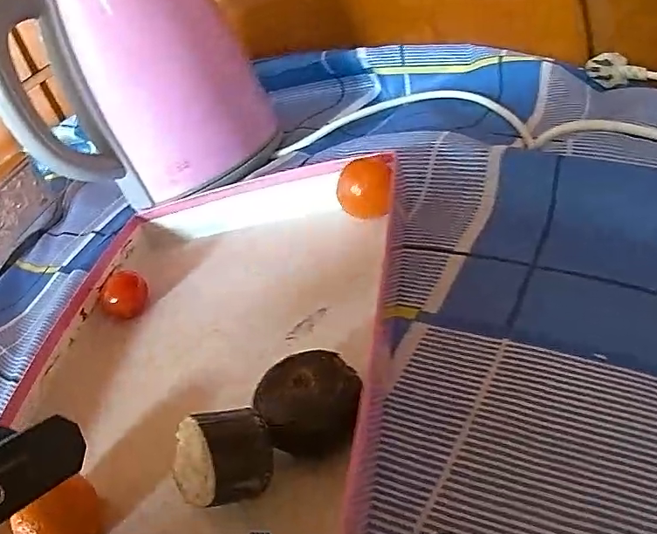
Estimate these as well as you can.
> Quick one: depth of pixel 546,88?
15.3 in.
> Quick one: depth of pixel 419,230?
11.5 in.
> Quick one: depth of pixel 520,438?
6.9 in.
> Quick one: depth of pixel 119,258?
13.4 in.
